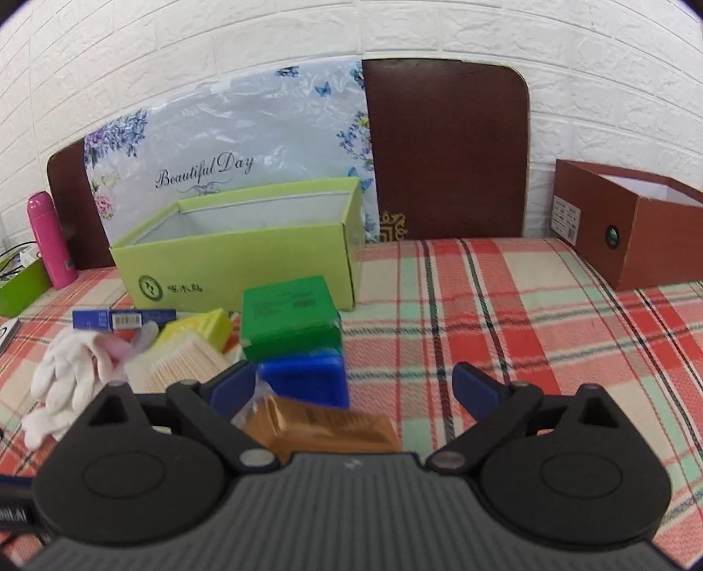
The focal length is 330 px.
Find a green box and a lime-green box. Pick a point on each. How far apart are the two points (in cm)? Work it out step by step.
Green box: at (286, 318), depth: about 19.5 cm
Lime-green box: at (208, 248), depth: about 28.4 cm
Gap in the image plane: about 10.8 cm
Depth gap = 28.4 - 19.5 = 8.9 cm
Straight-line distance = sqrt(gap in the image plane^2 + depth gap^2) = sqrt(10.8^2 + 8.9^2) = 14.0 cm
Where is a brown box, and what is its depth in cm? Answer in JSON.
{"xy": [616, 207], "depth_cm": 25.7}
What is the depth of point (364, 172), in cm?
40.2
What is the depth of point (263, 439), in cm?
13.2
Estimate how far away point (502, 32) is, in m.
0.304
